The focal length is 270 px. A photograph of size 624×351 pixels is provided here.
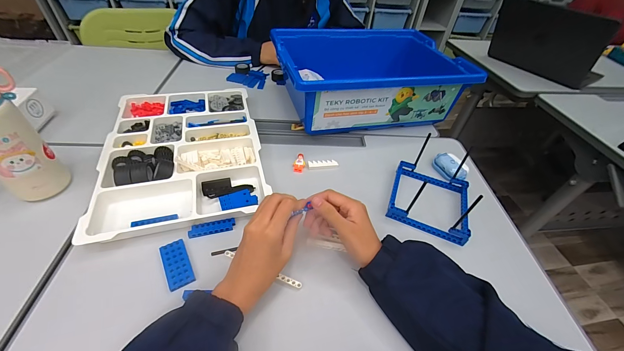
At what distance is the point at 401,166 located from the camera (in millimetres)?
520

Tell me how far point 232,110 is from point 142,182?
248 mm

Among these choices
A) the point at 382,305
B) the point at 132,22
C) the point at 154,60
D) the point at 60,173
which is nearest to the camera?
the point at 382,305

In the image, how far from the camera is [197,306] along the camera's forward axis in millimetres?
286

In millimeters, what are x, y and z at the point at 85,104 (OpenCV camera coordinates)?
(-513, -161, 607)

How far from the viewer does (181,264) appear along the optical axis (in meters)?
0.365

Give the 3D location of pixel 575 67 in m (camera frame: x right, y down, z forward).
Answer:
(0.827, -0.340, 0.844)

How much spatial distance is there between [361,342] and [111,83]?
31.47 inches

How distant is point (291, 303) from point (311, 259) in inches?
2.58

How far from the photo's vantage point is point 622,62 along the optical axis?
115.8 cm

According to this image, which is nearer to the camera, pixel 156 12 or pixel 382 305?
pixel 382 305

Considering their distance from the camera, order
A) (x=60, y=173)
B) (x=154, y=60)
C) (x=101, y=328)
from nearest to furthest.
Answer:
(x=101, y=328) < (x=60, y=173) < (x=154, y=60)

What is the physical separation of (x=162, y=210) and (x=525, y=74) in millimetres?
1291

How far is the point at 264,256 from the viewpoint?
30.7 centimetres

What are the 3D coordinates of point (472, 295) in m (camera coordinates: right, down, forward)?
(0.195, 0.146, 0.326)

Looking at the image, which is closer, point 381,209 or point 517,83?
point 381,209

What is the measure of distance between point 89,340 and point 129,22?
3.544ft

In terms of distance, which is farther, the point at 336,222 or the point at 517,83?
the point at 517,83

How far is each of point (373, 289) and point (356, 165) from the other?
252 mm

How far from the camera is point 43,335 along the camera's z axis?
327mm

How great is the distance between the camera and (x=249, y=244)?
30.9 cm

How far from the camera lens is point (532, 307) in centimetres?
42.3

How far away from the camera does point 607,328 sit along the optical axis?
0.961m
